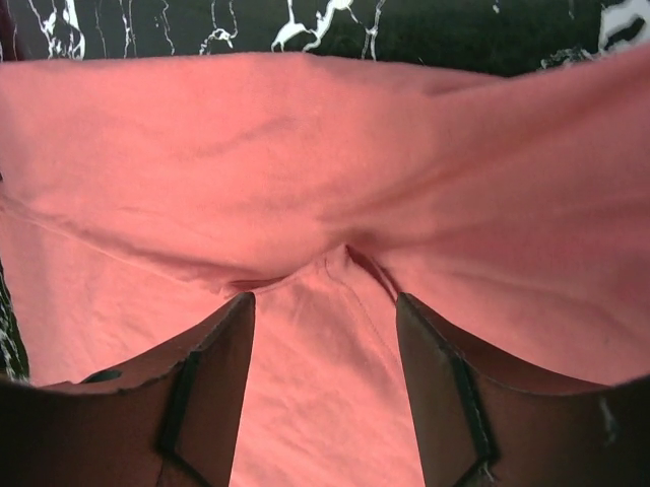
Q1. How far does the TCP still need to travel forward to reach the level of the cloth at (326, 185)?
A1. 66 millimetres

